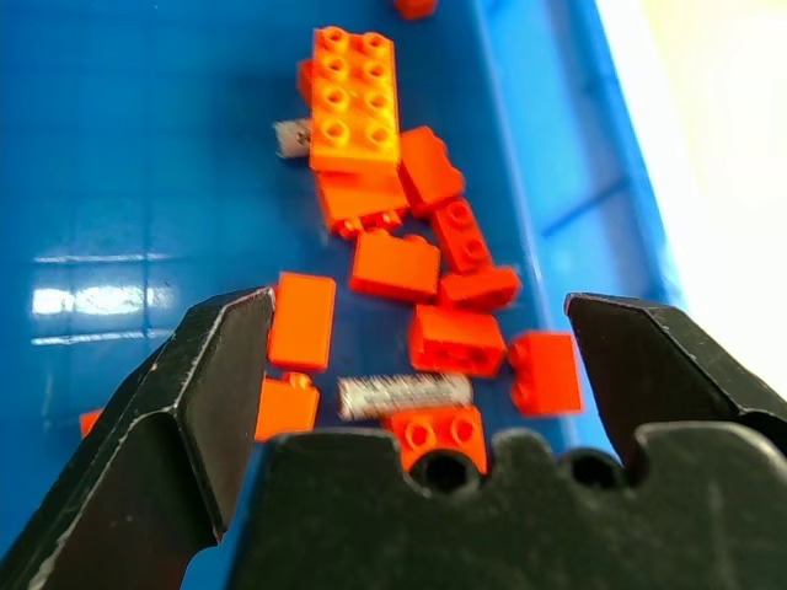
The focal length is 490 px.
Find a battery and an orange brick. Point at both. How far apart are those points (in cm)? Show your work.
Battery: pixel (367, 398), depth ≈ 15.3 cm
Orange brick: pixel (299, 343), depth ≈ 15.3 cm
Gap in the image plane ≈ 2.7 cm
Depth gap = 15.3 - 15.3 = 0.0 cm
Straight-line distance = sqrt(gap in the image plane^2 + depth gap^2) = sqrt(2.7^2 + 0.0^2) = 2.7 cm
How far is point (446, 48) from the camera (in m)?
0.220
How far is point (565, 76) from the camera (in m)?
0.182
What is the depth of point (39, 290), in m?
0.156
